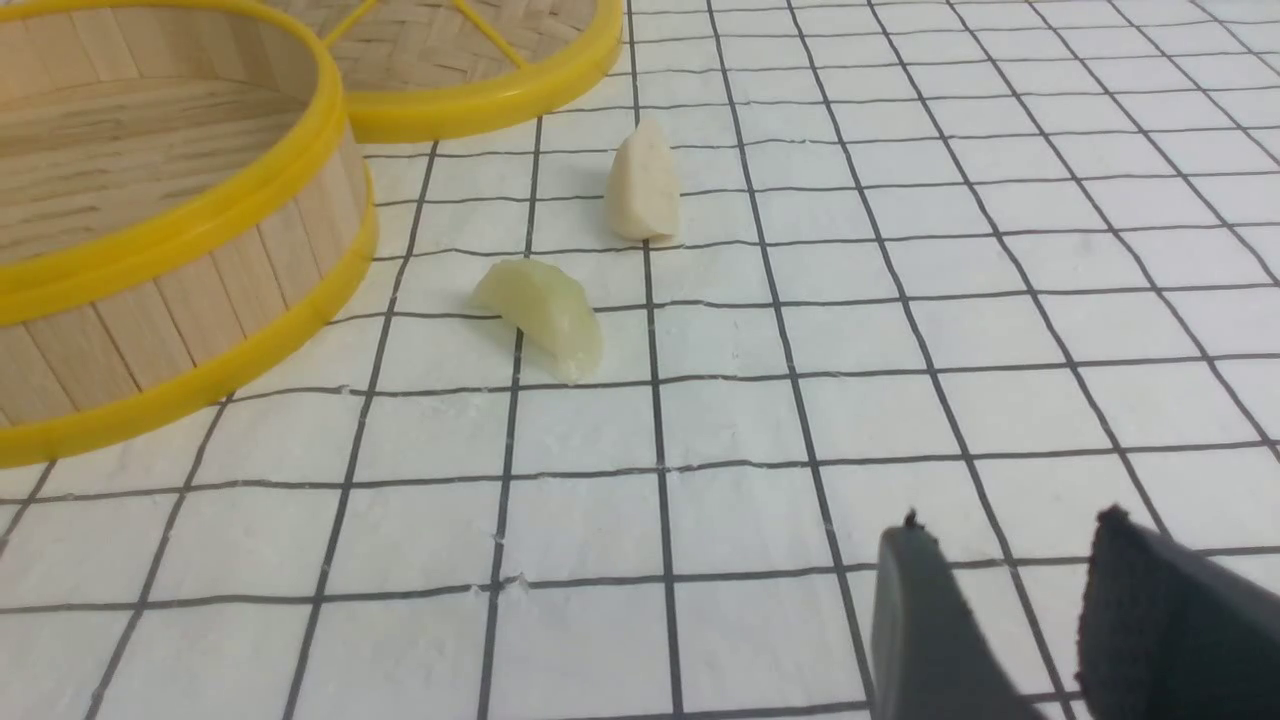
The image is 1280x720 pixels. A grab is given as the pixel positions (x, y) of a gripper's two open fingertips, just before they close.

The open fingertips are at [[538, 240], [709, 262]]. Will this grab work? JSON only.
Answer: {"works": false, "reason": "misses"}

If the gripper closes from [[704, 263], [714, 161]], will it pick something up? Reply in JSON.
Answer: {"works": false, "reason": "misses"}

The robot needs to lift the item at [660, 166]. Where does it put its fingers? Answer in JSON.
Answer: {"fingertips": [[584, 194], [703, 196]]}

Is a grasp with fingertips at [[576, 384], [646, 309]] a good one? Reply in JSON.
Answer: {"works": false, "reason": "misses"}

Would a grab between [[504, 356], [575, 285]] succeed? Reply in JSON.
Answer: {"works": true}

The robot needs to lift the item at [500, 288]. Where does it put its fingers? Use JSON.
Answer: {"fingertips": [[491, 343], [590, 286]]}

